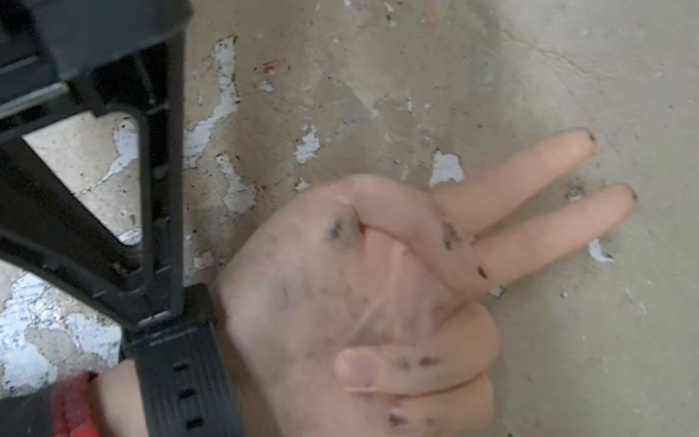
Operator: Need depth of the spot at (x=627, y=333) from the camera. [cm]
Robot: 27.0
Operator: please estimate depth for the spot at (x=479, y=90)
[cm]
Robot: 26.0
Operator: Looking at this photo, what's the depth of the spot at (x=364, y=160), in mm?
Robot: 235
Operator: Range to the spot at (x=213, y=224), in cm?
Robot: 20.8
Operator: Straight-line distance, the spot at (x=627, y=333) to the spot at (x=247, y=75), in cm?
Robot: 20.1
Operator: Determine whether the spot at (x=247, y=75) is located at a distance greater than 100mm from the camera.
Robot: Yes
